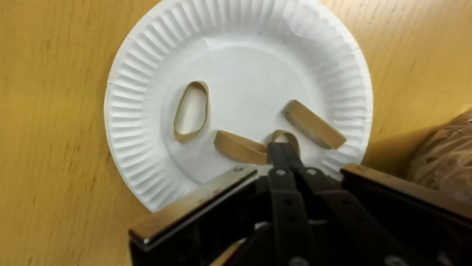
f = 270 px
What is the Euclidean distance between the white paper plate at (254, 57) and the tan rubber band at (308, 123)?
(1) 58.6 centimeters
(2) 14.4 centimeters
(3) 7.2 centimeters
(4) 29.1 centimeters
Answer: 3
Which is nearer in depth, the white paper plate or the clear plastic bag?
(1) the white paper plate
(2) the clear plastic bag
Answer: 2
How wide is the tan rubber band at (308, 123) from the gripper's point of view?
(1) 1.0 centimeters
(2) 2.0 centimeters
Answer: 2
